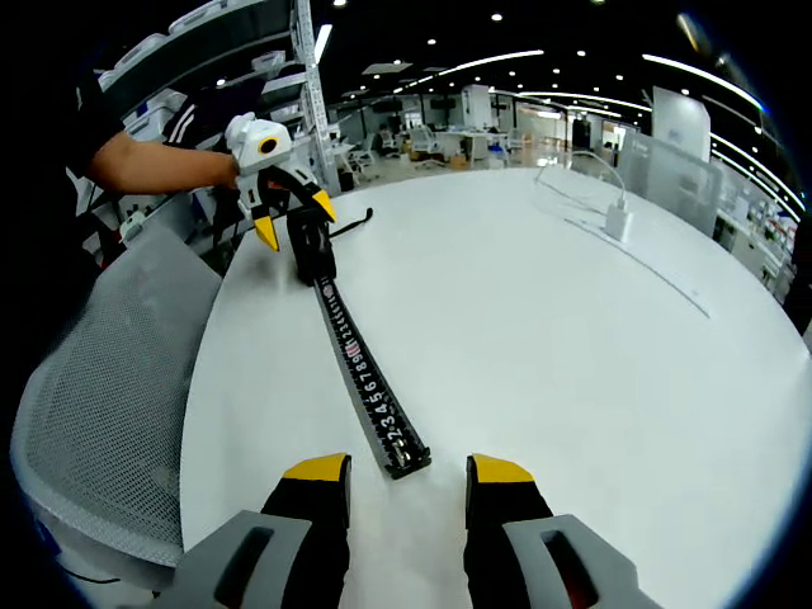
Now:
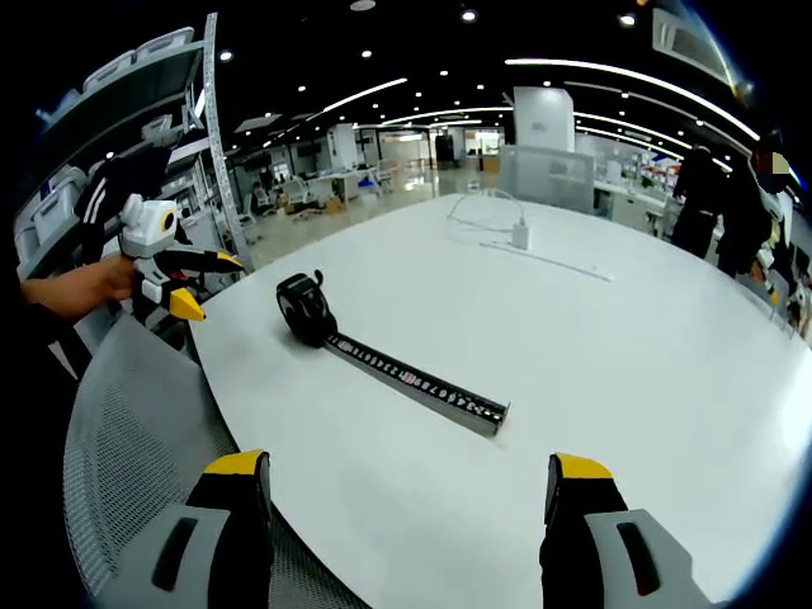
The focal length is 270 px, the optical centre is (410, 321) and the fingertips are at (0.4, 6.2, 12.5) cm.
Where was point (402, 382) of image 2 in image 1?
[343, 352]
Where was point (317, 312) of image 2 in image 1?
[315, 245]
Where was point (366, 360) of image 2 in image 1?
[332, 313]
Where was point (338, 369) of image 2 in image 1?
[307, 313]
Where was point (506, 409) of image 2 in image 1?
[428, 454]
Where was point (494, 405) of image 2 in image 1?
[415, 438]
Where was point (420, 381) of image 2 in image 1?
[360, 358]
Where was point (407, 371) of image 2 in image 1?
[357, 340]
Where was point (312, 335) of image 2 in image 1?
[306, 270]
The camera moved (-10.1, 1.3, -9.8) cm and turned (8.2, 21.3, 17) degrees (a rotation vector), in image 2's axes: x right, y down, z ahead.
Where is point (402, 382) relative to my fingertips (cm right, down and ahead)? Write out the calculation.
In image 1: (343, 352)
Lens distortion: small
Corrected for the turn = (343, 352) rotated by (-8.2, -21.3, -17) degrees = (238, 441)
Parallax in x = 238 - 402 = -164 px
Pixels from centre = 238 - 410 = -172 px
Depth = (focal length * move right - pixels from centre * move ahead) / parallax = (270 * (-10.1) - (-172) * (-9.8)) / (-164) = (-2727 - 1685.6) / (-164) = -4412.6 / (-164) = 26.9 cm
Right of the camera: about -0.7 cm
Down from the camera: about 6.3 cm
Offset = (right, down, depth) - fingertips = (-0.7, 6.3, 26.9) - (0.4, 6.2, 12.5) = (-1.1, 0.1, 14.4) cm
Between the fingers? no
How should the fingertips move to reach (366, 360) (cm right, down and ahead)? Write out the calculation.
In image 1: (332, 313)
Lens distortion: small
Corrected for the turn = (332, 313) rotated by (-8.2, -21.3, -17) degrees = (211, 400)
Parallax in x = 211 - 366 = -155 px
Pixels from centre = 211 - 410 = -199 px
Depth = (focal length * move right - pixels from centre * move ahead) / parallax = (270 * (-10.1) - (-199) * (-9.8)) / (-155) = (-2727 - 1950.2) / (-155) = -4677.2 / (-155) = 30.2 cm
Right of the camera: about -5.0 cm
Down from the camera: about 4.5 cm
Offset = (right, down, depth) - fingertips = (-5.0, 4.5, 30.2) - (0.4, 6.2, 12.5) = (-5.4, -1.7, 17.7) cm
Between the fingers? no
